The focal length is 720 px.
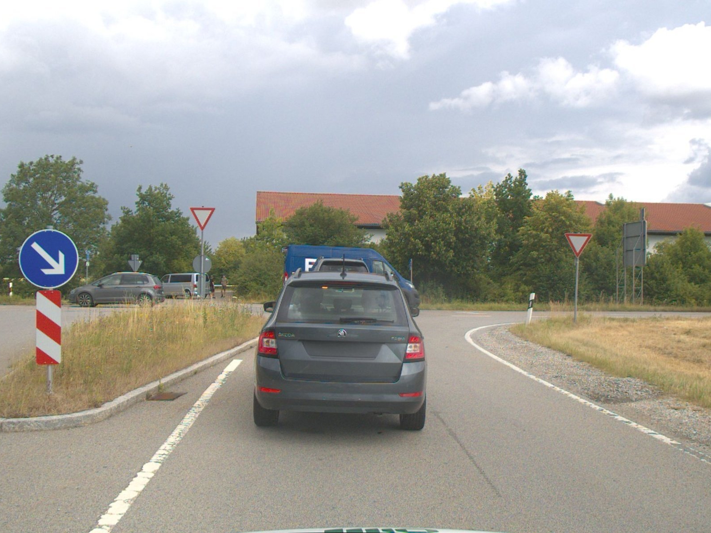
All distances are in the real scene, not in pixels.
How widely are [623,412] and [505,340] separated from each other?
885 centimetres

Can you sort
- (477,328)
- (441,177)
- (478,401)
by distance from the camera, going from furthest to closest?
1. (441,177)
2. (477,328)
3. (478,401)

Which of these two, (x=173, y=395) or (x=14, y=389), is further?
(x=173, y=395)

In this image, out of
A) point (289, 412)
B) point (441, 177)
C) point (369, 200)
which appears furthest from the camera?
point (369, 200)

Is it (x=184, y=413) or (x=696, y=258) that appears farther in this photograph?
(x=696, y=258)

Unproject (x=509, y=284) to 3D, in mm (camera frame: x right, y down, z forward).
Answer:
(9947, 1090, 46671)

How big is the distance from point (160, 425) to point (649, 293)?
46.5 meters

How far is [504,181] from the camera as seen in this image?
56.2 meters

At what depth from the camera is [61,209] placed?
4680 centimetres

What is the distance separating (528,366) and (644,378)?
2211 millimetres

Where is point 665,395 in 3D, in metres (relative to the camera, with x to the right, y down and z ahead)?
(4.10, 1.62, 9.59)

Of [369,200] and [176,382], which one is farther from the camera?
[369,200]

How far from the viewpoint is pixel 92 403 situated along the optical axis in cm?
721

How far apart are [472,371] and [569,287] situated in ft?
121

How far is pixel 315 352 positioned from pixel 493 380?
17.1 ft

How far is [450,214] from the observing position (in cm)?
4585

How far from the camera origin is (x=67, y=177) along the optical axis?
4533cm

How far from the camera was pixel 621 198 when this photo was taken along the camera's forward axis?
178 ft

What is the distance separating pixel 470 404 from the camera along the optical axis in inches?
329

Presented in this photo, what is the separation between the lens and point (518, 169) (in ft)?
184

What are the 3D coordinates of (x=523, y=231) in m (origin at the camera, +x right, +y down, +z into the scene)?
(11.35, -2.27, 48.81)

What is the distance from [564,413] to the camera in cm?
804

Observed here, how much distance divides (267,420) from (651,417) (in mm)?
4642
